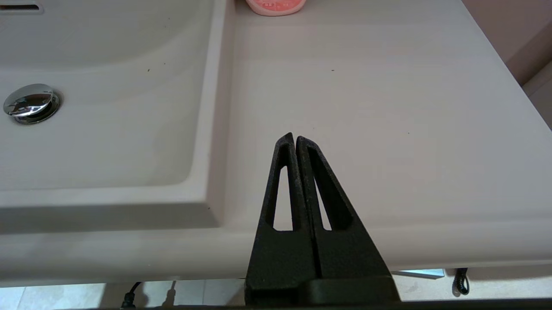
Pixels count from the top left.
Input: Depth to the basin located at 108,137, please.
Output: 0.355m
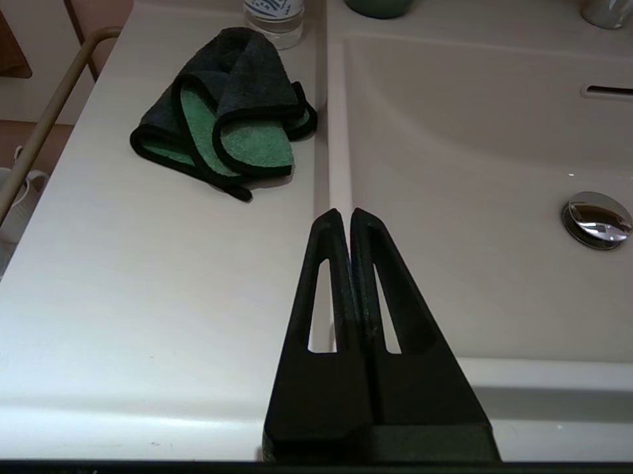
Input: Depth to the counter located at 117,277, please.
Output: 0.298m
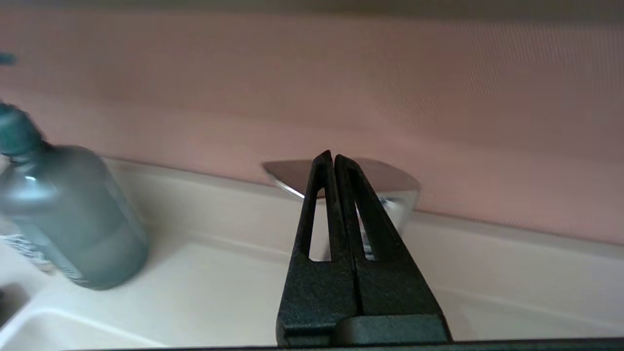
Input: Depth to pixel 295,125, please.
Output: 0.240m
